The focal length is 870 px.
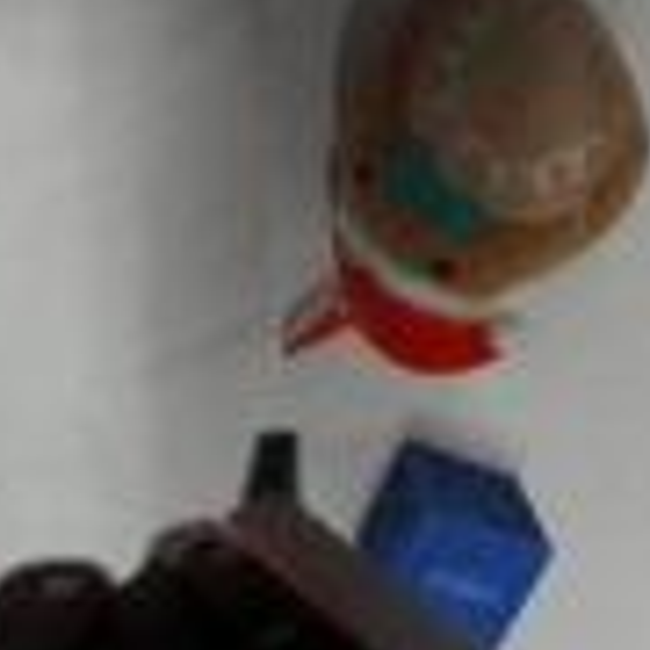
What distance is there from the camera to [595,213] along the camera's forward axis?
0.859ft

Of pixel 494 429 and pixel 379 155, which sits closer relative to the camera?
pixel 379 155

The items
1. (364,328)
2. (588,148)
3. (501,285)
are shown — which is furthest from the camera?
(364,328)

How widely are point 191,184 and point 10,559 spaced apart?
0.601 feet

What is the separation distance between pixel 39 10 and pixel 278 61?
0.270 ft

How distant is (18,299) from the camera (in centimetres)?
33.8

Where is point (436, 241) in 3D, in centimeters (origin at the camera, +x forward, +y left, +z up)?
(26.6, -3.4, 2.5)

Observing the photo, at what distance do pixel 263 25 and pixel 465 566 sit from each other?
213 mm

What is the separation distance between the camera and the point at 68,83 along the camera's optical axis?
311 mm

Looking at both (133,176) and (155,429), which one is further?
(155,429)

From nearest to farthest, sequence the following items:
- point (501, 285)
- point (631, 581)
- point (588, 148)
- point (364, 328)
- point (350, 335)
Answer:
1. point (588, 148)
2. point (501, 285)
3. point (364, 328)
4. point (350, 335)
5. point (631, 581)

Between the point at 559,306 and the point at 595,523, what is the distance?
0.11 m

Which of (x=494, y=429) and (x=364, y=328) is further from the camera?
(x=494, y=429)

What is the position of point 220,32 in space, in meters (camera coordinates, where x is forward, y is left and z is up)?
(0.307, 0.036, 0.103)

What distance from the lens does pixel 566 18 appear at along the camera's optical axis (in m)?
0.25

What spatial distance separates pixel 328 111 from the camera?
0.32m

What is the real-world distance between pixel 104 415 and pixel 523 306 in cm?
17.5

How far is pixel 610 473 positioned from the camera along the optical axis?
38.0cm

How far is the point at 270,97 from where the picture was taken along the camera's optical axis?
31.6cm

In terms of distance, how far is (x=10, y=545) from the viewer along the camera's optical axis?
0.38 metres

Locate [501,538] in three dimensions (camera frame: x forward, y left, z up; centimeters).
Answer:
(32.8, -6.7, -8.1)

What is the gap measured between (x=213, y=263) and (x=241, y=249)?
1.3 centimetres

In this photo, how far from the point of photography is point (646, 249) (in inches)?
13.51
